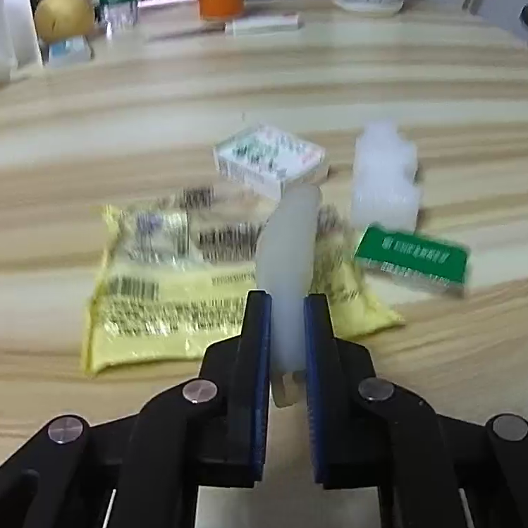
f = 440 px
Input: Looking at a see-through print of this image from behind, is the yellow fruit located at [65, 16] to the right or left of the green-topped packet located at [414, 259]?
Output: right
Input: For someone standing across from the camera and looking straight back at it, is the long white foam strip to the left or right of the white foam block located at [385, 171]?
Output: right
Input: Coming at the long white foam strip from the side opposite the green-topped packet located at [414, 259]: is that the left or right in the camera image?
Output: left
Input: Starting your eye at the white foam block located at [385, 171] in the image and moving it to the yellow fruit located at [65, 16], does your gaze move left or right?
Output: left
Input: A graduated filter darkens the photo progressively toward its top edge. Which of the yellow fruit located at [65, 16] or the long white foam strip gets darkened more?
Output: the yellow fruit
